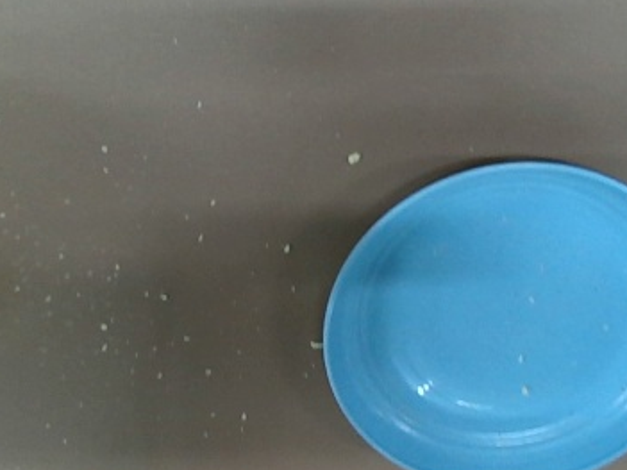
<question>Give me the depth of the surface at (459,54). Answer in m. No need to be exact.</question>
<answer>0.32</answer>
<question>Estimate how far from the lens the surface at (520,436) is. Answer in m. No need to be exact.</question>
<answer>0.40</answer>
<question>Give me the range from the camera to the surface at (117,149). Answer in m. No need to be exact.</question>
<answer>0.36</answer>
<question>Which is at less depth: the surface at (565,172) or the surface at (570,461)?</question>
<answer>surface at (565,172)</answer>
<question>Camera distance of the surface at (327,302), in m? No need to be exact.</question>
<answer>0.38</answer>
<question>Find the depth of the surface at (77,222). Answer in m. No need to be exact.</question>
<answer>0.37</answer>
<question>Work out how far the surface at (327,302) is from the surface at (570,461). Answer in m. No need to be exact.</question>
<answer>0.17</answer>
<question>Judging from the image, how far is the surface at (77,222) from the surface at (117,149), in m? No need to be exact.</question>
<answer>0.05</answer>
